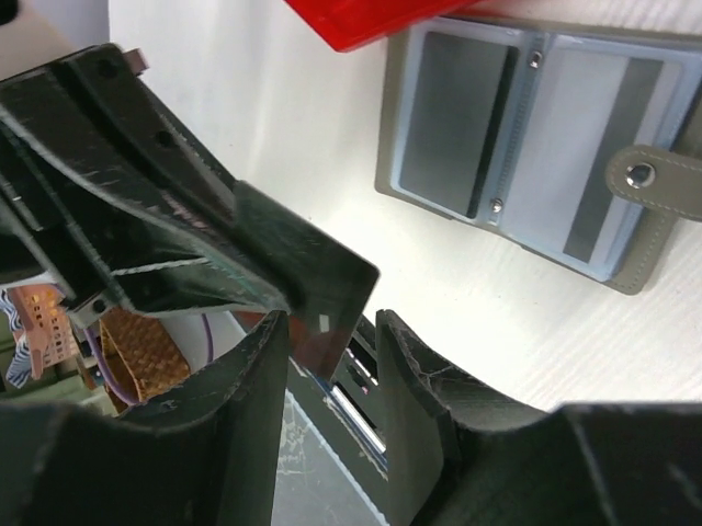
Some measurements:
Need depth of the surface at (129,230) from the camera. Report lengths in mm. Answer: 191 mm, roughly.
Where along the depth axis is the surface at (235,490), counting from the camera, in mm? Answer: About 72 mm from the camera.
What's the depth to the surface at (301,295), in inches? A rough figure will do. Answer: Roughly 7 in from the viewpoint.
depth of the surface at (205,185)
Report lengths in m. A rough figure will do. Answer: It's 0.18 m away.
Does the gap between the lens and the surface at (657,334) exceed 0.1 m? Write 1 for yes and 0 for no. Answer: 1
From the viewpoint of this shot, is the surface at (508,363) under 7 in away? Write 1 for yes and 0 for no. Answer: 0
